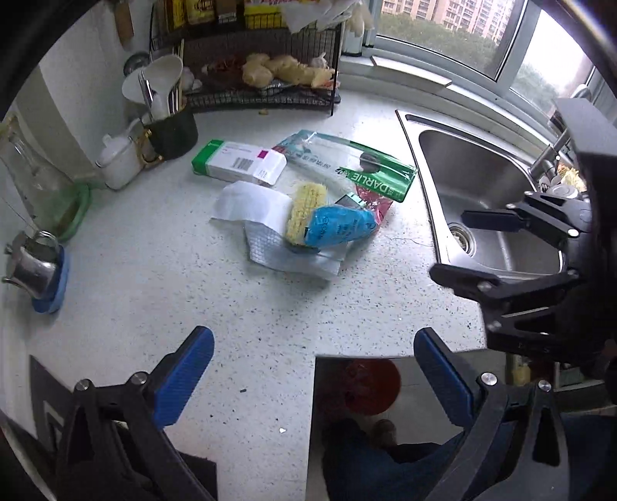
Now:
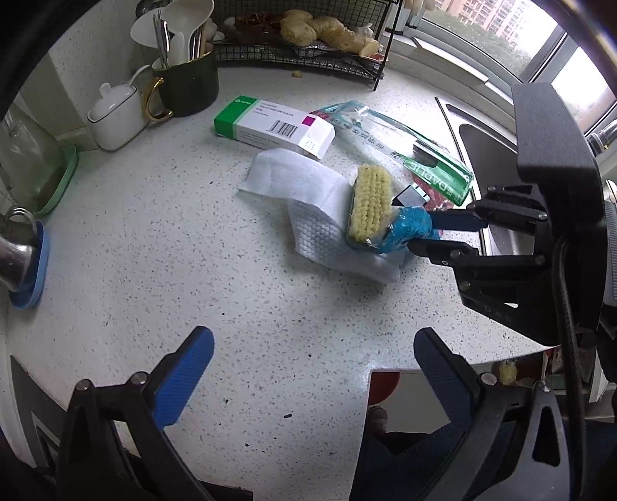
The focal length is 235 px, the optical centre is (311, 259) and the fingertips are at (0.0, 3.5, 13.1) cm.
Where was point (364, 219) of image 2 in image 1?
[297, 226]
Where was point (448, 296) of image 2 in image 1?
[393, 289]
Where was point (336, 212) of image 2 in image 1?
[279, 225]
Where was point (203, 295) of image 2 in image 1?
[183, 295]
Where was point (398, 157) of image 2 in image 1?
[342, 171]
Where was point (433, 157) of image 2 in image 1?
[376, 165]
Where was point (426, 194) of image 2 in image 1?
[364, 199]
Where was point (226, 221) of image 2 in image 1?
[201, 239]
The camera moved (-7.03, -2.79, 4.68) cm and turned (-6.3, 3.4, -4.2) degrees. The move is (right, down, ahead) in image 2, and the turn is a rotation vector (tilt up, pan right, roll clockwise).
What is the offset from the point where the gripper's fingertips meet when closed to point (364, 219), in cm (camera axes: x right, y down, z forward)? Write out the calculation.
In image 1: (297, 226)
Lens distortion: small
Without the rotation = (297, 226) rotated by (6.3, -3.4, 4.2) degrees = (286, 197)
Shift in x = 286 - 364 = -78 px
Pixels from centre = 286 - 311 = -25 px
Depth = (focal length * move right - pixels from centre * move ahead) / shift = (235 * (-7.03) - (-25) * 4.68) / (-78) = (-1652.05 - (-117)) / (-78) = -1535.05 / (-78) = 19.7 cm
Right of the camera = (x - centre x) * depth / focal length = (364 - 311) * 19.7 / 235 = 4.4 cm
Down from the camera = (y - centre y) * depth / focal length = (219 - 259) * 19.7 / 235 = -3.4 cm
From the fingertips = (right, down, depth) - fingertips = (4.4, -3.4, 19.7) - (0.0, 3.5, 13.1) = (4.4, -6.9, 6.6) cm
Between the fingers? no
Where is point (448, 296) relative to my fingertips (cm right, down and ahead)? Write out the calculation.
In image 1: (393, 289)
Lens distortion: too large to triangulate
Depth by eye ≈ 22.1 cm
Right of the camera ≈ 14.7 cm
Down from the camera ≈ 4.1 cm
From the fingertips = (right, down, depth) - fingertips = (14.7, 4.1, 22.1) - (0.0, 3.5, 13.1) = (14.7, 0.6, 9.0) cm
Between the fingers? no
